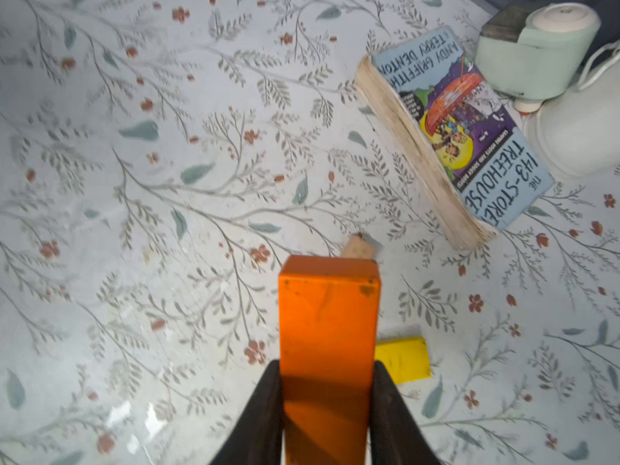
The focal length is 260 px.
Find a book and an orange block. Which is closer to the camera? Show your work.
Book: at (476, 165), depth ≈ 25.0 cm
Orange block: at (329, 289), depth ≈ 7.5 cm
Comparison: 7.5 < 25.0
Closer: orange block
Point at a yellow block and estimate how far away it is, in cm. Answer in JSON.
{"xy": [401, 354], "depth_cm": 21.9}
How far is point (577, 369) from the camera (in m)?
0.256
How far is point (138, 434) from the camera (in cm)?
19.3
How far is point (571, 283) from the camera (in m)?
0.273
